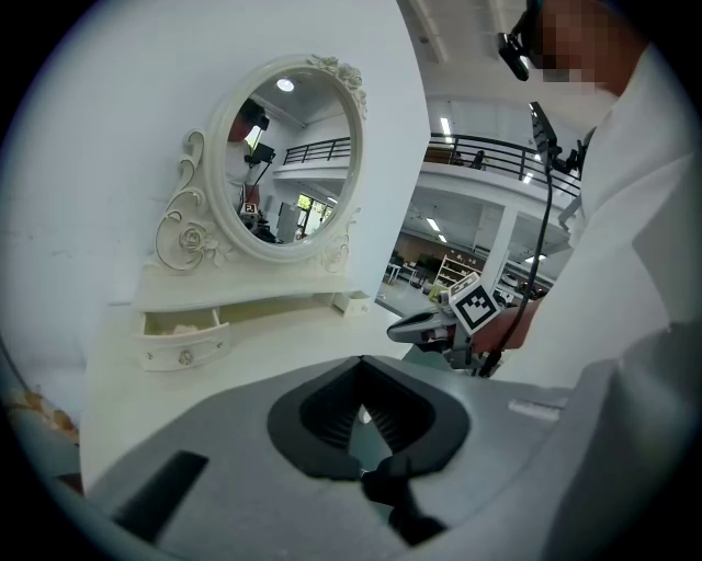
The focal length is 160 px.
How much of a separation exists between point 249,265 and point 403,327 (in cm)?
44.0

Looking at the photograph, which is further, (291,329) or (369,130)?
(369,130)

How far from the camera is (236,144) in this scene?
294 mm

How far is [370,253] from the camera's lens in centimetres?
96.7

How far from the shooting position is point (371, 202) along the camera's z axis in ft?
2.51

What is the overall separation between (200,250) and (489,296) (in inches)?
23.29

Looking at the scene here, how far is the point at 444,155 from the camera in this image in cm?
282.0

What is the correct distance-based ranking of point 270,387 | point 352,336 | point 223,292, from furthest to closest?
1. point 352,336
2. point 223,292
3. point 270,387

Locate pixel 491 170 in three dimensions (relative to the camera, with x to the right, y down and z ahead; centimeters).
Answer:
(282.7, -223.8, 242.8)

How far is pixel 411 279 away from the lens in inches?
215.72

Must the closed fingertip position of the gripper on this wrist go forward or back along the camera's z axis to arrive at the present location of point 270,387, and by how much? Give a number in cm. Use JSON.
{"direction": "back", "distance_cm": 4.5}

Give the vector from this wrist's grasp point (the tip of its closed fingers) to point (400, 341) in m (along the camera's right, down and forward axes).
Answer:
(0.078, 0.060, 0.175)

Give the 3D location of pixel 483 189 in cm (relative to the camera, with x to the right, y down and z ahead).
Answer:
(225.2, -157.8, 223.7)

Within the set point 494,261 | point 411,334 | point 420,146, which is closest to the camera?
point 411,334

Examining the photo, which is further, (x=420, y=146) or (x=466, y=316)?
(x=420, y=146)

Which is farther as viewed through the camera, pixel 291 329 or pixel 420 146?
pixel 420 146

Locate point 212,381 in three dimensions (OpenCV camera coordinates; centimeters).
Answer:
(-24.3, 17.7, 20.5)

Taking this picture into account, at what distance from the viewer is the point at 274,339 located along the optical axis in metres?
0.38

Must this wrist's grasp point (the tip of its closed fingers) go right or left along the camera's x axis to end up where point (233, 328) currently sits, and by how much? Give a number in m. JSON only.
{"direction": "left", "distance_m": 0.304}

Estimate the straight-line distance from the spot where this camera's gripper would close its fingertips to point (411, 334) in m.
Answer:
0.19

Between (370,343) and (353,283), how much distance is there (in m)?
0.33

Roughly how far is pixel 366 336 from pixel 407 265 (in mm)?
5336

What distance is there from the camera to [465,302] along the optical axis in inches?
8.67

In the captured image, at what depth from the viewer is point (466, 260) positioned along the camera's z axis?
4.78 m

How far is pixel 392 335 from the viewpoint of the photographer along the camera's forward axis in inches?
11.57

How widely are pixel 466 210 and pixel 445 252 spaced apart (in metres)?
2.08

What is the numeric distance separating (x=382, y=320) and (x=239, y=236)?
1.984 feet
